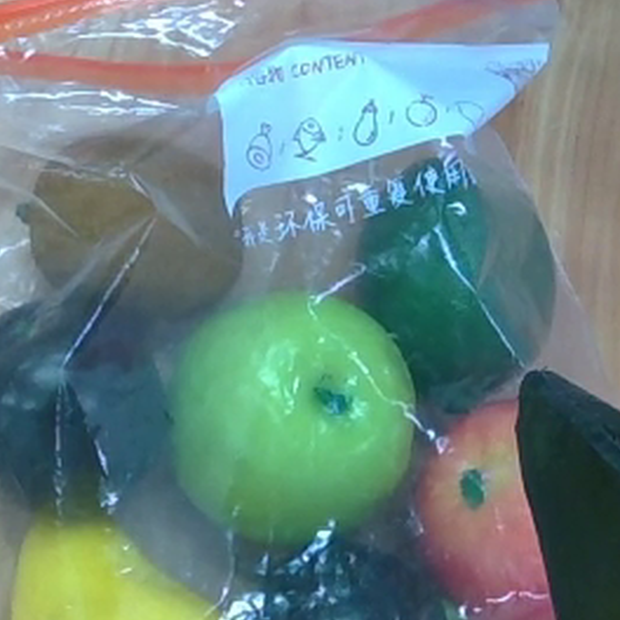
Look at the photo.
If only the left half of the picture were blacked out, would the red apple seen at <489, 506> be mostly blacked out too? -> No.
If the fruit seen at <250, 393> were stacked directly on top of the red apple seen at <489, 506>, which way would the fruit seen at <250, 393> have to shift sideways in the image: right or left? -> Right.
